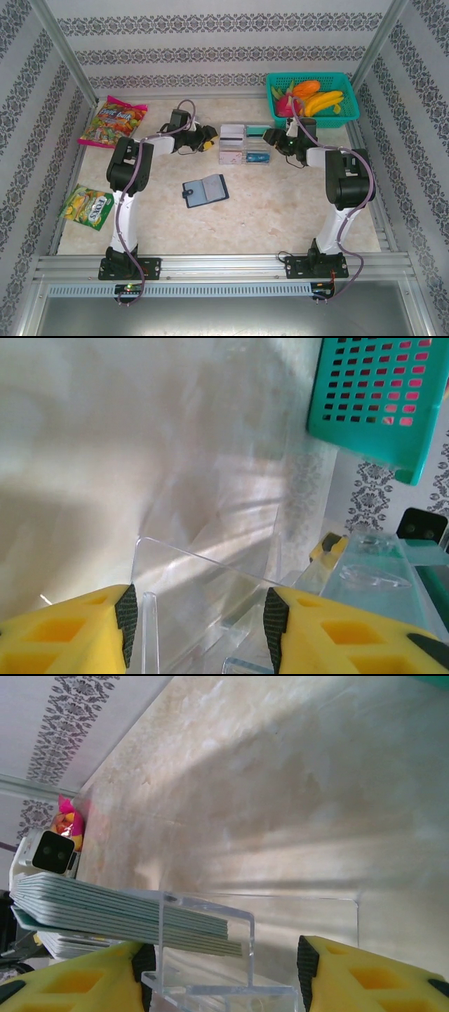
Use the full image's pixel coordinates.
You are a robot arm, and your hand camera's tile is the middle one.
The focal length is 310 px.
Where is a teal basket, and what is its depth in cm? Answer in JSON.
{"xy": [378, 376], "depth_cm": 27.1}
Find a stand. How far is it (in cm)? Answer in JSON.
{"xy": [205, 588], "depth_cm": 18.8}
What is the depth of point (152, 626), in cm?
14.6
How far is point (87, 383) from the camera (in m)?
0.088
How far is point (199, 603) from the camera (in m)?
0.185
